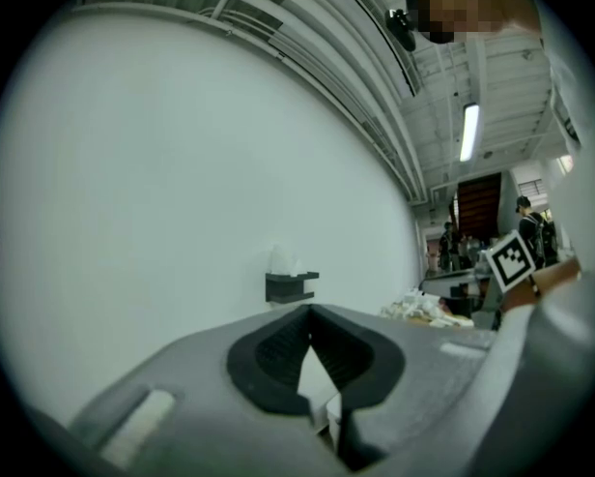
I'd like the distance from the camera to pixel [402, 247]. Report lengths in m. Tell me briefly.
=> Maybe 2.059 m.
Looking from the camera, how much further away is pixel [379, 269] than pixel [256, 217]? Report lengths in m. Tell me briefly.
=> Just about 0.753 m.
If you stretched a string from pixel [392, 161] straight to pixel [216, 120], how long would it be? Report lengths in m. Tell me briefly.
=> Approximately 2.489 m.
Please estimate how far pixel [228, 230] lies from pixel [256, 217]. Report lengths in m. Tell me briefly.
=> Somewhere around 0.118 m.
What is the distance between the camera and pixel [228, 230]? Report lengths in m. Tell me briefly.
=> It's roughly 0.464 m from the lens.
